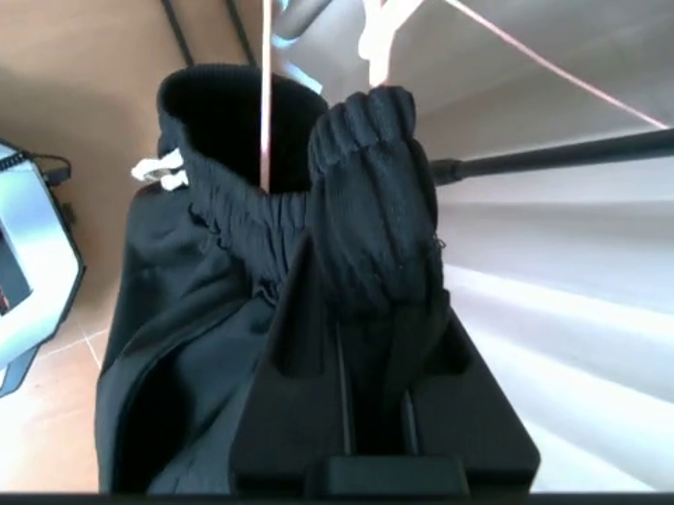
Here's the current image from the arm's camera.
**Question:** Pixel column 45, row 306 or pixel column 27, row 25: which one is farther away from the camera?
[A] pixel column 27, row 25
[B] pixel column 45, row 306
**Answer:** [A]

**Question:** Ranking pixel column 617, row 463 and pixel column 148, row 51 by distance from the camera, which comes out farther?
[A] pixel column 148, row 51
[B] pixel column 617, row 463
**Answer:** [A]

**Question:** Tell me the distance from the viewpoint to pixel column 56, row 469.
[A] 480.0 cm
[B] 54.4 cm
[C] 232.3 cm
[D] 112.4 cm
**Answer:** [D]

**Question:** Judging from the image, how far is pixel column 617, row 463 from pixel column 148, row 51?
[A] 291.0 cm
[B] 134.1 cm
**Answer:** [B]

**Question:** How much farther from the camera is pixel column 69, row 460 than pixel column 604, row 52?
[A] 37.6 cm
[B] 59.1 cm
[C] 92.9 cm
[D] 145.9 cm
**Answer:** [B]

